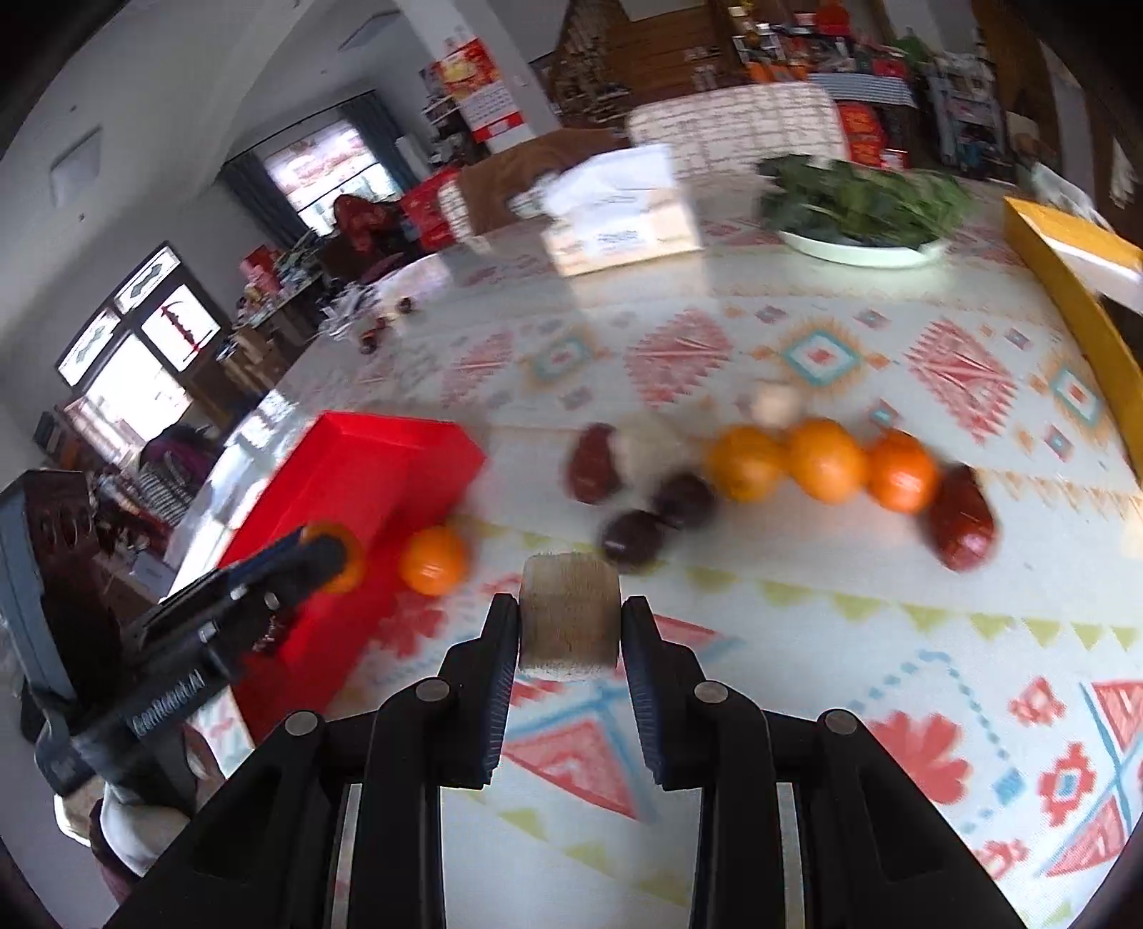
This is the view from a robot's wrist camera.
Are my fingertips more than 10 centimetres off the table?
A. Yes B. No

B

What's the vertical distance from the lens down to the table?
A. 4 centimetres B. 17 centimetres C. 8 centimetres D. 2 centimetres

B

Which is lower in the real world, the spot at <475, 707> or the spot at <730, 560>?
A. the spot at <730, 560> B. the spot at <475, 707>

A

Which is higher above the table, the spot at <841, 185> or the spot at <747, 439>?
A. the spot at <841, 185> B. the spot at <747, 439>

A

